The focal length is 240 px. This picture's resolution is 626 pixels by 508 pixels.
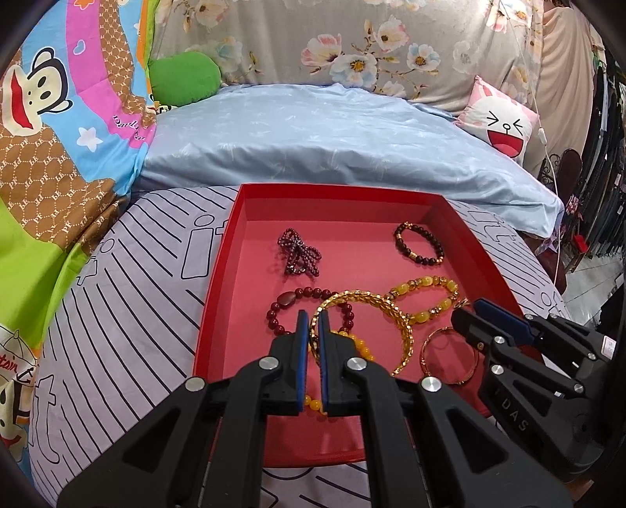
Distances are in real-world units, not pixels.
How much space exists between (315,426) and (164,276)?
0.625 ft

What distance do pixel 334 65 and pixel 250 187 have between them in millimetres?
999

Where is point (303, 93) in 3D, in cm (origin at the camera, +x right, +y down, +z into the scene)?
(-3.7, -62.9, 79.2)

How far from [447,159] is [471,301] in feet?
1.220

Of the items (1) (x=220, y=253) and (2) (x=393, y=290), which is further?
(2) (x=393, y=290)

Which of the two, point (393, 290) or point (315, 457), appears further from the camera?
point (393, 290)

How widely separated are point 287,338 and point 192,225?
229mm

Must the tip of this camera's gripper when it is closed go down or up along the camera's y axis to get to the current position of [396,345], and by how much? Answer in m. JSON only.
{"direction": "down", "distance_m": 0.038}

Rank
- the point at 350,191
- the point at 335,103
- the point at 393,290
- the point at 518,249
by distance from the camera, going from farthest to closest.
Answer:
1. the point at 335,103
2. the point at 518,249
3. the point at 350,191
4. the point at 393,290

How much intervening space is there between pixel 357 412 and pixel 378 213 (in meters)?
0.243

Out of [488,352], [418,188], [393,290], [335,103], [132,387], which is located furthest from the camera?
[335,103]

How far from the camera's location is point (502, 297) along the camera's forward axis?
0.538ft

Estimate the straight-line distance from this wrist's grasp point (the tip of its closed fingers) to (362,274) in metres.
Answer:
0.109

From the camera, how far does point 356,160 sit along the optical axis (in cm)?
38.4

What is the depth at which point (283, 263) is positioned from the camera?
22.8 centimetres

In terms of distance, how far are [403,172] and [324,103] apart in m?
0.465

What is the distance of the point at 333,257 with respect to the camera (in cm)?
23.9

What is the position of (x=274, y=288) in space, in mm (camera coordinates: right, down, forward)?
(-34, 30, 207)

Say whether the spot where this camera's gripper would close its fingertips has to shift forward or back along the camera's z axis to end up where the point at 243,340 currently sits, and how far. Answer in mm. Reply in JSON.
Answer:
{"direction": "forward", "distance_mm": 38}

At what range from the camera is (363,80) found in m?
0.905

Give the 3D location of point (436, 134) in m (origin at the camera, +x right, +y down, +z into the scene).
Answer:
(0.389, -0.376, 0.614)

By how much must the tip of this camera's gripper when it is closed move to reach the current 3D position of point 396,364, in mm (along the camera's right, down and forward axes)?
(65, 50, 32)

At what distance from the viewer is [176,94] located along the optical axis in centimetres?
65.0

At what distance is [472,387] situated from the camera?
0.469 feet

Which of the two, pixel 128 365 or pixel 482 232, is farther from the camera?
pixel 482 232

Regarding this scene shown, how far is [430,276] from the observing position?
23.0 centimetres

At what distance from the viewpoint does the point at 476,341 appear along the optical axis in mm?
116
